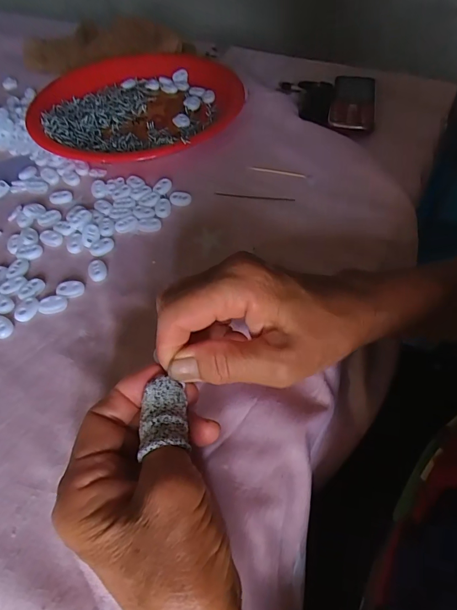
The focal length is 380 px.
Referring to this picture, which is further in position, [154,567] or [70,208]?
[70,208]

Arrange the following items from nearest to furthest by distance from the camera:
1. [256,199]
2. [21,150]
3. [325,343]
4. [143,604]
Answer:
1. [143,604]
2. [325,343]
3. [256,199]
4. [21,150]

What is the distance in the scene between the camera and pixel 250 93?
484 millimetres

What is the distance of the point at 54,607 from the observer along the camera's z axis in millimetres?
190

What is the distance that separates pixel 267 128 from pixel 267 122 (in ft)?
0.036

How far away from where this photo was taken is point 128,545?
0.506 ft

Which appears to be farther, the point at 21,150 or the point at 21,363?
the point at 21,150

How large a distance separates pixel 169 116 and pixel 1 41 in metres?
0.398

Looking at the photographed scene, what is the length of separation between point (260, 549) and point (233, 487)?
0.034 m

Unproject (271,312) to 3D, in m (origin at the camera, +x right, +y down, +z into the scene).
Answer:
(0.023, 0.004, 0.200)

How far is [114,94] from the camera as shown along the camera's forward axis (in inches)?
19.76

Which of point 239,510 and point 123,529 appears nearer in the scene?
point 123,529

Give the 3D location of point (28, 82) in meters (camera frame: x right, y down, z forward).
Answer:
(-0.288, -0.322, 0.552)

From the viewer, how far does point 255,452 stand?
0.233 meters

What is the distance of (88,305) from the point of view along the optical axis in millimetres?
309

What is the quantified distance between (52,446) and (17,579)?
6.8cm

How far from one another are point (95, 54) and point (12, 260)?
38.6 cm

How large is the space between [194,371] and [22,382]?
0.143 metres

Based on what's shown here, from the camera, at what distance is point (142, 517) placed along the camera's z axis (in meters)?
0.158

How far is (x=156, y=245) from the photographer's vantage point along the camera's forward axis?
347 mm

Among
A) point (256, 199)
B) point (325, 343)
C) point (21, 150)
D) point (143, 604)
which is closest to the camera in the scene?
point (143, 604)

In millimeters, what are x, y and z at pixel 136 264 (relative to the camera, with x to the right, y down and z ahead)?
(-80, -35, 334)

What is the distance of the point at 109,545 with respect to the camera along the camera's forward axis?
156mm
